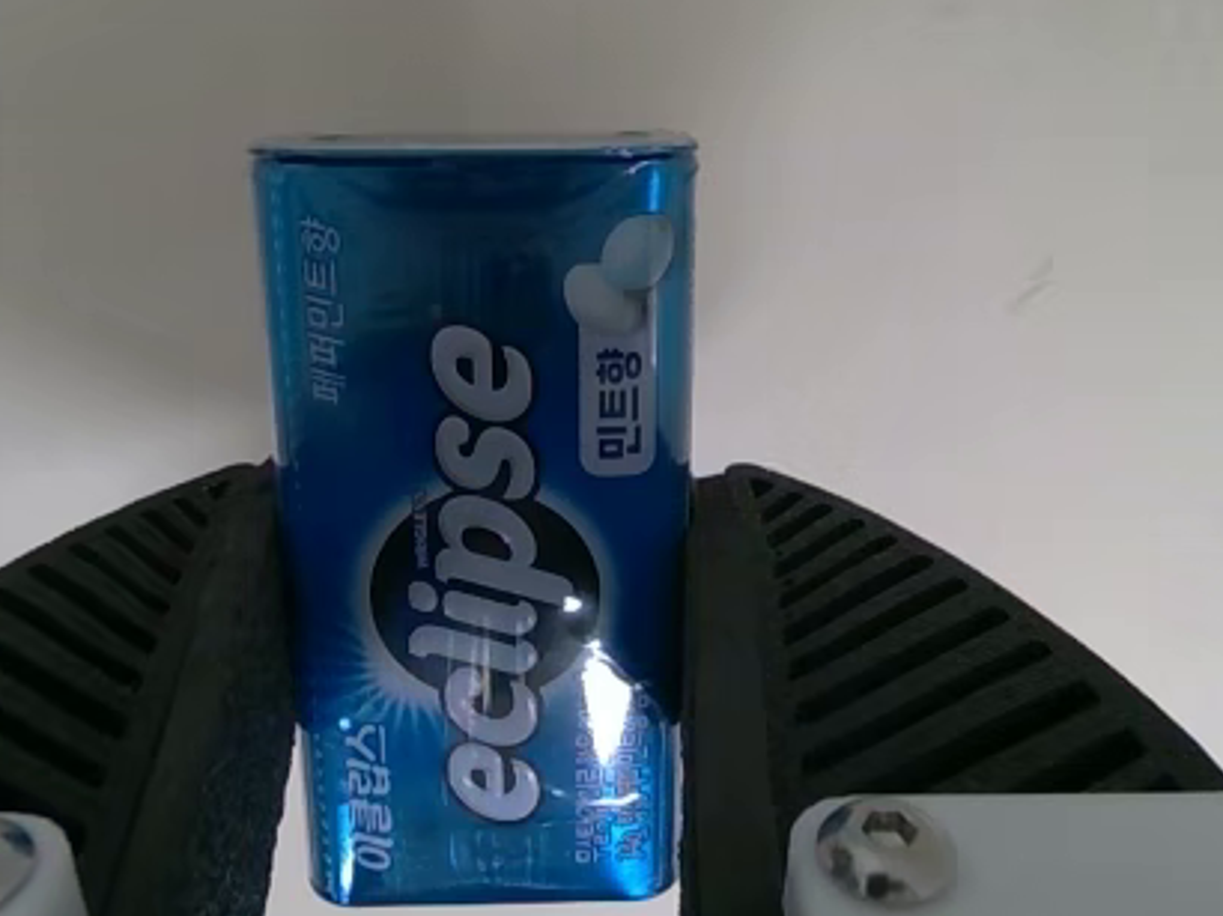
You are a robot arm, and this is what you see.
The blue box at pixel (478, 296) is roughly 3.7 centimetres across.
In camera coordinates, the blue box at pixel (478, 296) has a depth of 9.9 centimetres.
